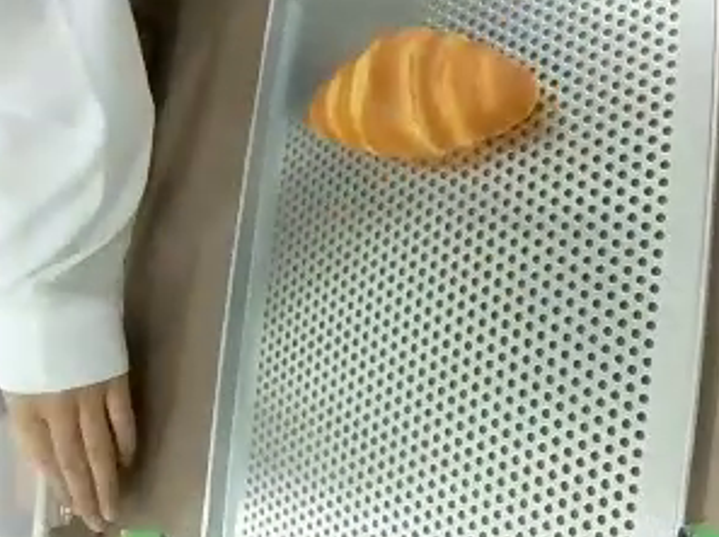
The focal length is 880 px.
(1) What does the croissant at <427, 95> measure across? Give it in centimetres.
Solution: 6.6 cm
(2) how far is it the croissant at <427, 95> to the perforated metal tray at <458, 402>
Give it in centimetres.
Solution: 15.4 cm
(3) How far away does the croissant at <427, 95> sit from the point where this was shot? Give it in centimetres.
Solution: 42.3 cm
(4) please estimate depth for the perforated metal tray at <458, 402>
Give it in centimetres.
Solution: 44.0 cm
